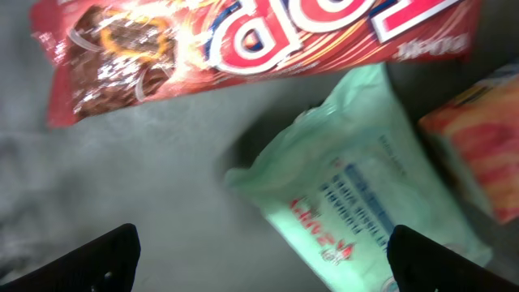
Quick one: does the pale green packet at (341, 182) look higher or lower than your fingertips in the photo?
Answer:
Higher.
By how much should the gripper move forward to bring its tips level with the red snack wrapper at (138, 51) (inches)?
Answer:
~1.3 inches.
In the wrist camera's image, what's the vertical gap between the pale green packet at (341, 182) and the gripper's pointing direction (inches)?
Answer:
0.4 inches up.
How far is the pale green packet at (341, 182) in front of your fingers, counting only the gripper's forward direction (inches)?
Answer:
~0.9 inches.
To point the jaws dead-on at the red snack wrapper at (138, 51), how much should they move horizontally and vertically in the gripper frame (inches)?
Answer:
1.8 inches to the left; 2.4 inches up.
